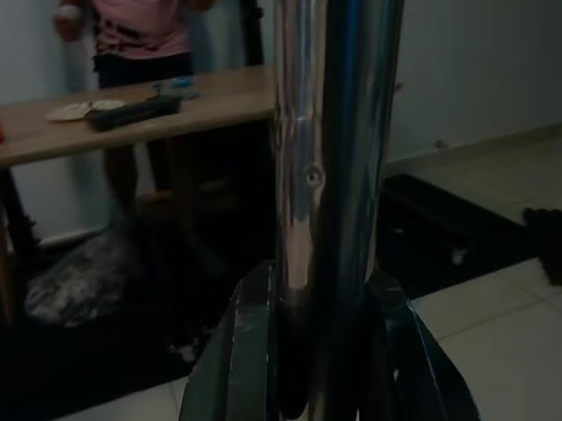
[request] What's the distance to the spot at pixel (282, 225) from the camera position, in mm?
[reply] 81 mm.
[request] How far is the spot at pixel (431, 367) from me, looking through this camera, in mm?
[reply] 72 mm.
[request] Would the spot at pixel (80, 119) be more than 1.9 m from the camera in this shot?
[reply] No.
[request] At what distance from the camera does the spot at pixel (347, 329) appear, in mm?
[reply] 83 mm.
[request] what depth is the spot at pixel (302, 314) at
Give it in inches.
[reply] 3.2 in.
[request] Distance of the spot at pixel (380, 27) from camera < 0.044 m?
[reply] No.
